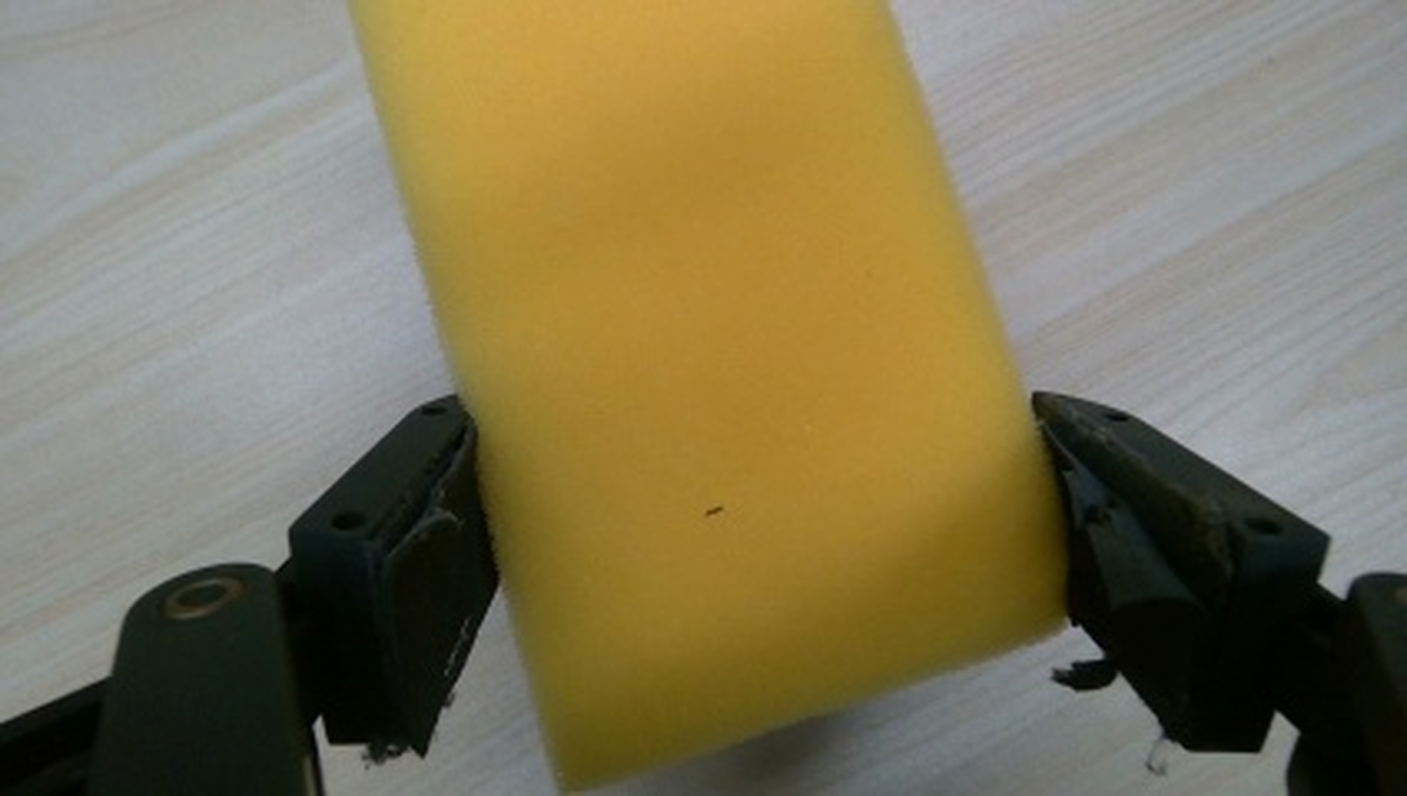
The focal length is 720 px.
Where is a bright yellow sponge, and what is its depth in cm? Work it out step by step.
Pixel: (768, 489)
Edge pixels: (464, 395), (974, 260)
Apparent size = √((974 − 464)² + (395 − 260)²) = 528 px
Physical size ≈ 6.8 cm
Depth = focal length × physical size / apparent size = 720 × 6.8 / 528 = 9.3 cm
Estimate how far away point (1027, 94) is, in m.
0.16
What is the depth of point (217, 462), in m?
0.15
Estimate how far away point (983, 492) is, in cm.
8.7
